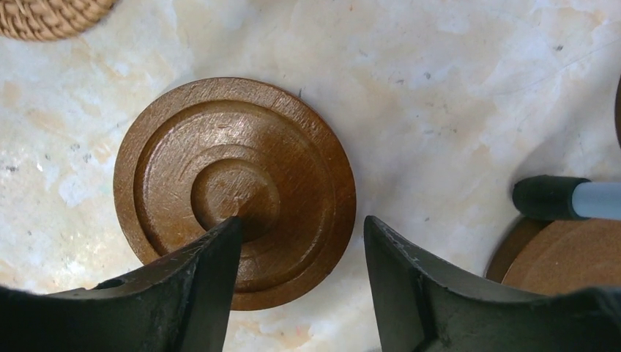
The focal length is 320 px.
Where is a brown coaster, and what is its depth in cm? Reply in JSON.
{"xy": [231, 152], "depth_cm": 14.2}
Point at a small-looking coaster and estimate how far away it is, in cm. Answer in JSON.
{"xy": [35, 20], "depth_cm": 13.0}
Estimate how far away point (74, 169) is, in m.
0.15
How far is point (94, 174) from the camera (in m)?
0.15
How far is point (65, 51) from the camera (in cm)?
13.7
